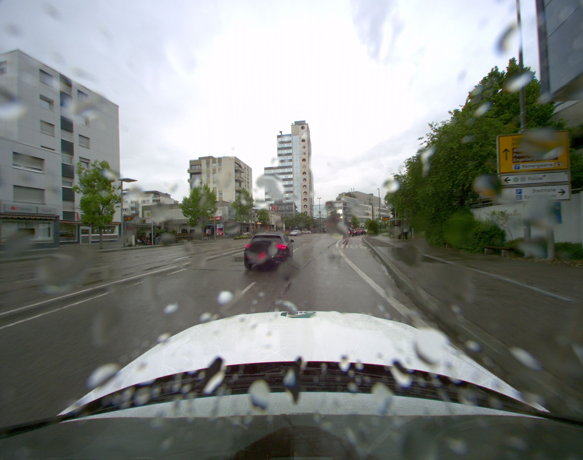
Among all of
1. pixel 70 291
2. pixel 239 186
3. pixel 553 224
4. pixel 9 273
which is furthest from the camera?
pixel 239 186

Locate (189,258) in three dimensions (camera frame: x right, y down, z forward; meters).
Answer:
(-5.59, 1.54, 11.52)

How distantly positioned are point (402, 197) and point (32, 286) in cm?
2070

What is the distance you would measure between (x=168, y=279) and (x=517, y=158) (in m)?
13.8

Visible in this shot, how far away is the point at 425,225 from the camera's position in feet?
61.5

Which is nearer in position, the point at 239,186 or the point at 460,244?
the point at 460,244

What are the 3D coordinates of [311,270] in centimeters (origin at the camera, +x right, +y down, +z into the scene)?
(59, 153, 817)

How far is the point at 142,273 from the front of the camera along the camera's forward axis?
7310 millimetres

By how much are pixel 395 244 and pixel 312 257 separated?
12147 millimetres

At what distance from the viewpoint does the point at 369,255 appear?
13.3 m

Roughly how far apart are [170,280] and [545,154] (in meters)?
14.6

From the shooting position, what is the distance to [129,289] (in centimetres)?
551

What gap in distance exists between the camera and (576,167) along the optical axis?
14640 mm

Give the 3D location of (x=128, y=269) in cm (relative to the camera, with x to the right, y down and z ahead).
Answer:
(-640, 156, 839)

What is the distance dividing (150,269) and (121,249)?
12504 mm

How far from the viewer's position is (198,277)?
6.67 meters

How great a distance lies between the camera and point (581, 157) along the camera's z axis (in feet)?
57.7

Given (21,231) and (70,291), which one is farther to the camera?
(21,231)

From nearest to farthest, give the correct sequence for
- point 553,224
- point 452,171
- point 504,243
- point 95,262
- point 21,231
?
point 553,224 < point 95,262 < point 504,243 < point 452,171 < point 21,231

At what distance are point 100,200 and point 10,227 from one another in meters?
7.37

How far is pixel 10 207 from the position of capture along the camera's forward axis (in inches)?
695

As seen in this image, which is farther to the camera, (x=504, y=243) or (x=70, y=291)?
(x=504, y=243)

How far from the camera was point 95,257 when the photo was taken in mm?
12215
